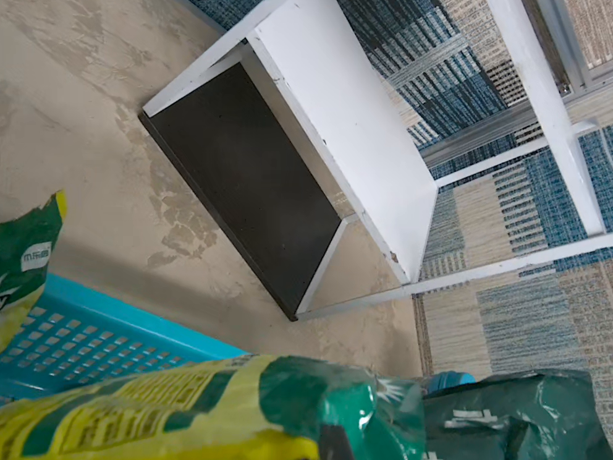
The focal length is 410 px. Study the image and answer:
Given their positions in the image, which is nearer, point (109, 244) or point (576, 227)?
point (109, 244)

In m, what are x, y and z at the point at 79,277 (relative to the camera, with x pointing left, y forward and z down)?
(0.190, 0.357, 0.037)

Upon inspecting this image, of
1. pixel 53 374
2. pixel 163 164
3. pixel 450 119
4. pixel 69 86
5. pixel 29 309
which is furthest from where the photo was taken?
pixel 450 119

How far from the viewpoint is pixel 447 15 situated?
2.088ft

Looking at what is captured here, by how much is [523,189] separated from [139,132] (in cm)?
70.2

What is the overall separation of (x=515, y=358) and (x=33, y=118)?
2.503 feet

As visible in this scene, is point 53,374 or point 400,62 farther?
point 400,62

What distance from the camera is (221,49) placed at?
1.201 feet

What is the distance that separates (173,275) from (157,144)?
13.6cm

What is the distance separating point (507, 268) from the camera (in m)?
0.369

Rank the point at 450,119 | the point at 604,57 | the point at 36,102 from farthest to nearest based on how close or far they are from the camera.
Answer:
the point at 450,119 > the point at 604,57 > the point at 36,102

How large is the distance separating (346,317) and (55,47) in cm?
46.8

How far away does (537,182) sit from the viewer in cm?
78.2

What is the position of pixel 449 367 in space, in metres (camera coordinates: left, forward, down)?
(-0.277, 0.801, 0.246)

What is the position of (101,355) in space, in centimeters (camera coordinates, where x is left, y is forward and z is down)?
(13.9, 29.2, 8.0)

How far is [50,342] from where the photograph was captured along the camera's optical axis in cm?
27.3

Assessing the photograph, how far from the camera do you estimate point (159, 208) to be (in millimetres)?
434

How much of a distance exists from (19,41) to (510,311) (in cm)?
79.3

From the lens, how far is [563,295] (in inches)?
27.45

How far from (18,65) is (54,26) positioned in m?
0.062

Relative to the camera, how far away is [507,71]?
0.733 m

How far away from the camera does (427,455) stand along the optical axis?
0.851 feet

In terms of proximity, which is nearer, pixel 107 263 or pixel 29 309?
pixel 29 309
